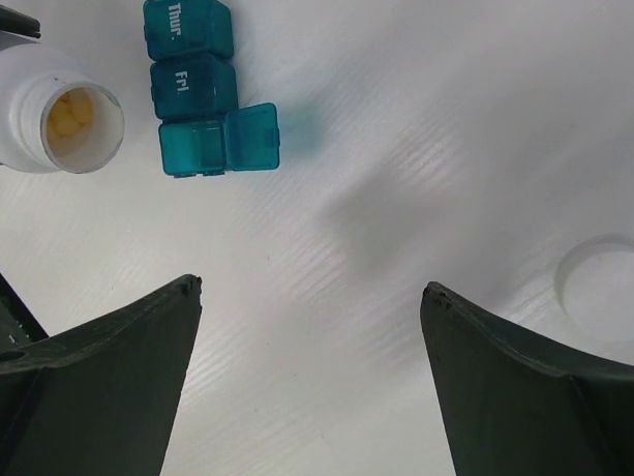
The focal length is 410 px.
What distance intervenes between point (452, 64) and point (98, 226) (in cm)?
23.5

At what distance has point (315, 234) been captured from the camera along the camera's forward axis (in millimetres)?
216

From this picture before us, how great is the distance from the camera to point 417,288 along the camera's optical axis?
7.99 inches

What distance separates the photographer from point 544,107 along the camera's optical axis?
169mm

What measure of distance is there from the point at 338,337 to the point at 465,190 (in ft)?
0.336

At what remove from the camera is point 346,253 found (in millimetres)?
212

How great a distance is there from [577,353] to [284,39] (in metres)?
0.185

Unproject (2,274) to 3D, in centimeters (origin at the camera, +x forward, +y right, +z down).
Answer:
(31.4, -24.7, 2.9)

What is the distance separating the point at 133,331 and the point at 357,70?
0.154 meters

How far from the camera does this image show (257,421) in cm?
25.5

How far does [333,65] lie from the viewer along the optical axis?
196 mm

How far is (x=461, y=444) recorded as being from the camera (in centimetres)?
10.6

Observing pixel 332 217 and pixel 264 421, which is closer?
pixel 332 217

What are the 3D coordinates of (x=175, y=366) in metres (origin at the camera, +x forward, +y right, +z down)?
(0.124, -0.044, 0.040)

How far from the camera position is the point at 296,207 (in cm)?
21.7

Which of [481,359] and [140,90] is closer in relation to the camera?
[481,359]

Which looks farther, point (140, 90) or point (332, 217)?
point (140, 90)

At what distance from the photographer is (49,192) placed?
0.279 metres

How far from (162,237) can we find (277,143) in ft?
0.388

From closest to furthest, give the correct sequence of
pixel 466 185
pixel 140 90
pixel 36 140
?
pixel 36 140, pixel 466 185, pixel 140 90

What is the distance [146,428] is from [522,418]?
89 mm

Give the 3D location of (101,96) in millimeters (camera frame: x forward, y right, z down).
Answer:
(156, -84, -55)

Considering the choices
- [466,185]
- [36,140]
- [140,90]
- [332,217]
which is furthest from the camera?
[140,90]
